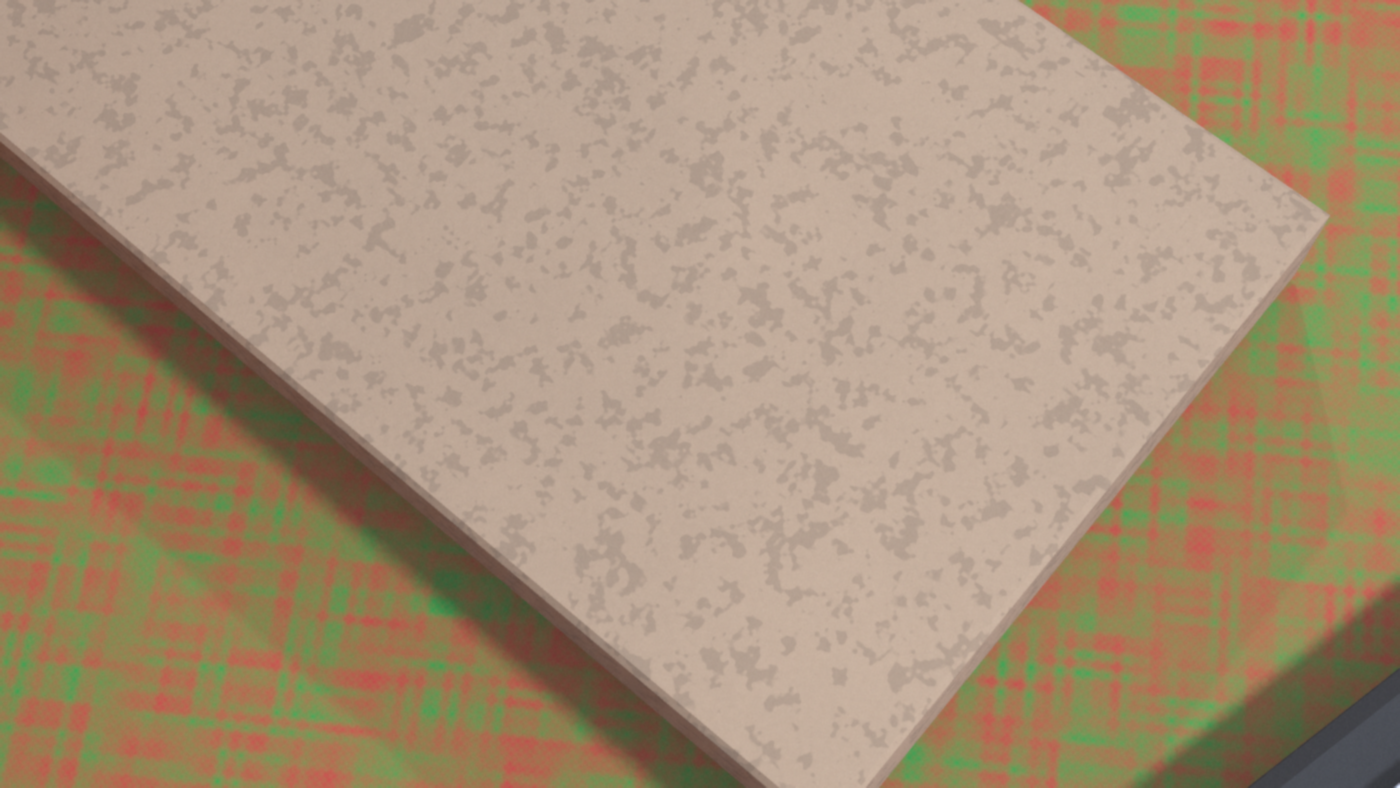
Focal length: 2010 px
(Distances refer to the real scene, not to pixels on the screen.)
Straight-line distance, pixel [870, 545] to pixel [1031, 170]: 5.1 centimeters.
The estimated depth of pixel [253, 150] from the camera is 25.2 centimeters.
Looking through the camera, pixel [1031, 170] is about 24.6 centimeters away.
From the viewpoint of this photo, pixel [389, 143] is 25.2 centimeters away.
